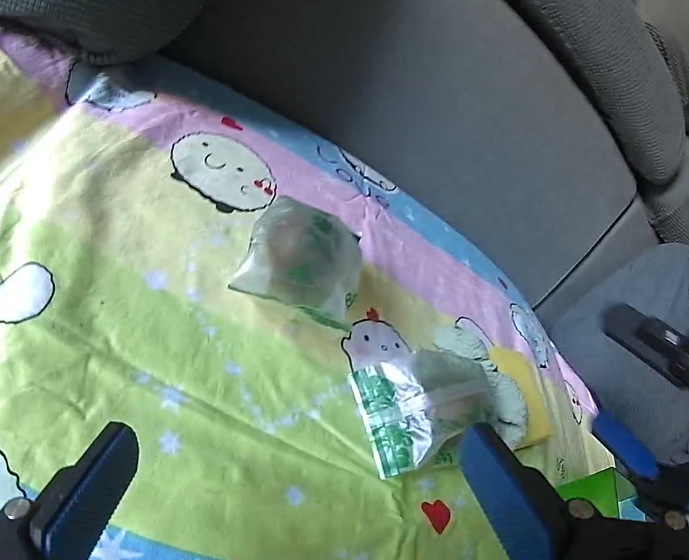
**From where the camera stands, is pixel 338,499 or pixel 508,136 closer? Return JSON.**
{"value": "pixel 338,499"}

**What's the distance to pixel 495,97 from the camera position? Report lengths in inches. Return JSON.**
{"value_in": 18.4}

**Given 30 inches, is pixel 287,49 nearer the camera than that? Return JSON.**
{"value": true}

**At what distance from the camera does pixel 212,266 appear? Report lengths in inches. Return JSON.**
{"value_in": 8.8}

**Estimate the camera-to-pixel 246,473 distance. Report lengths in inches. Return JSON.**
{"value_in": 6.2}

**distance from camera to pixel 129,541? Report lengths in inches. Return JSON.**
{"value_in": 4.3}

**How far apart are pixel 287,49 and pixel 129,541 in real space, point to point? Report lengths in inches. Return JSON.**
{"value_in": 19.3}

